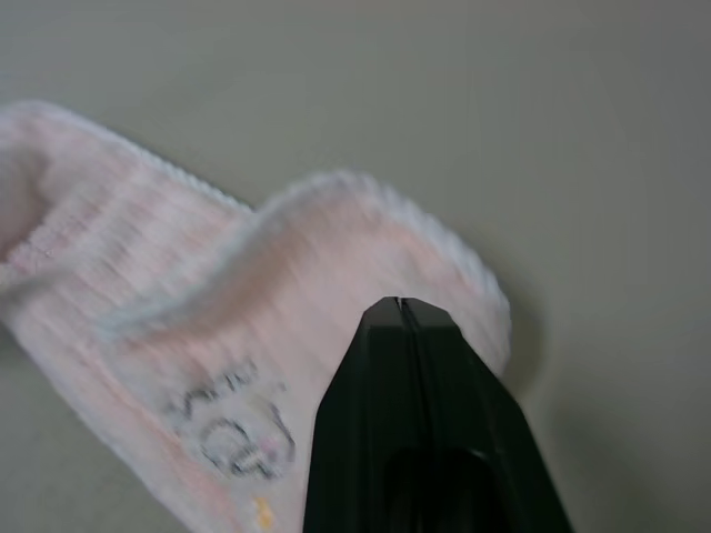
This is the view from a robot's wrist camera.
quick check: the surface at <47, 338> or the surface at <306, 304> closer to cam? The surface at <306, 304>
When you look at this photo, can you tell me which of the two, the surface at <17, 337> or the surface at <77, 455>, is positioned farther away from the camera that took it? The surface at <17, 337>
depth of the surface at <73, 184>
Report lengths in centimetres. Around 25.4 cm
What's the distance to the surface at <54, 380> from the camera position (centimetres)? Around 19.7 cm
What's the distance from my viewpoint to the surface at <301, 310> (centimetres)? Around 15.2 cm
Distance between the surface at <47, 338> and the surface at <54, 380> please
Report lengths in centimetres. Around 2.2 cm
